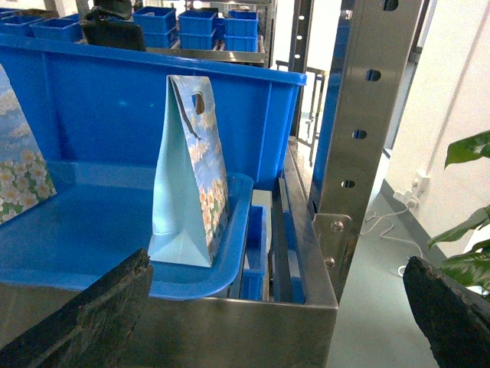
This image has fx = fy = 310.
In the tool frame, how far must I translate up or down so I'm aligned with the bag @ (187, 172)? 3.7 centimeters down
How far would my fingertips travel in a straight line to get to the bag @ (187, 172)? 15.4 centimeters
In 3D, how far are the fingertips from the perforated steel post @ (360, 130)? 20.3 centimeters
